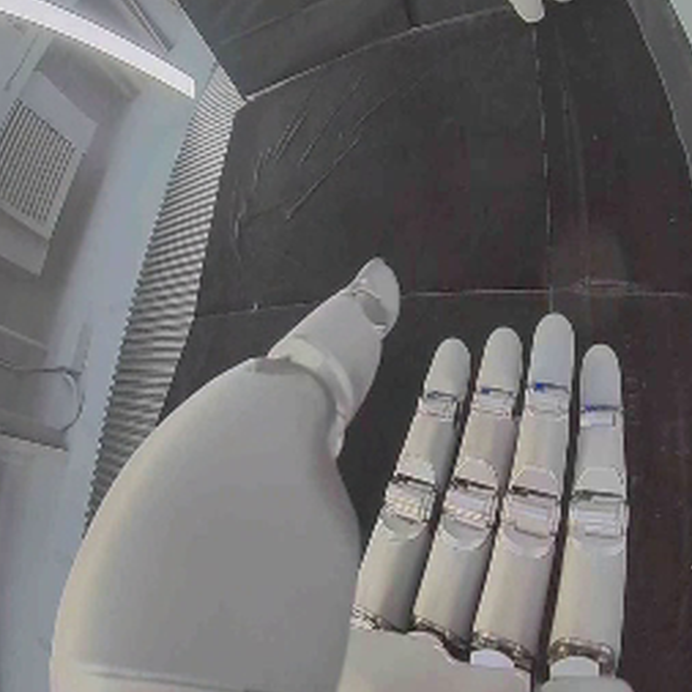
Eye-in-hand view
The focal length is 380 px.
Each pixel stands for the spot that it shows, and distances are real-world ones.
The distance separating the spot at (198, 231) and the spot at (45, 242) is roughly 96.7 centimeters.
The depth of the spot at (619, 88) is 74.2 centimeters.
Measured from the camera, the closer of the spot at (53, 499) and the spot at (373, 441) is the spot at (373, 441).
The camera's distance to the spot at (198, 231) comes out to 125.5 centimeters.
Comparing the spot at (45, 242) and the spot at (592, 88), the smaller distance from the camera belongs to the spot at (592, 88).
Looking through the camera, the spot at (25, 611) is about 104.2 centimeters away.
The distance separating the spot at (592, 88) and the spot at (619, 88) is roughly 7.4 centimeters.
